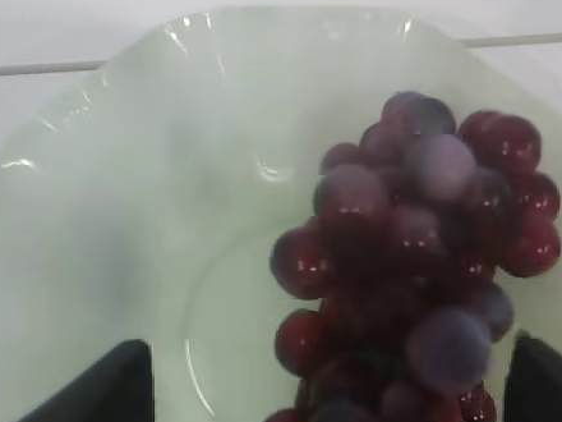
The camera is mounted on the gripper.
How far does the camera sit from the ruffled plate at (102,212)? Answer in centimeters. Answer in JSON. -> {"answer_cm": 22.9}
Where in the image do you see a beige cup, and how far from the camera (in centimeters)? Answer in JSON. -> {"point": null, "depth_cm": null}
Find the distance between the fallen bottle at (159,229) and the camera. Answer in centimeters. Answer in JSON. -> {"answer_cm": null}
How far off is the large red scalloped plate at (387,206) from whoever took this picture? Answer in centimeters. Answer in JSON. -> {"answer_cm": null}
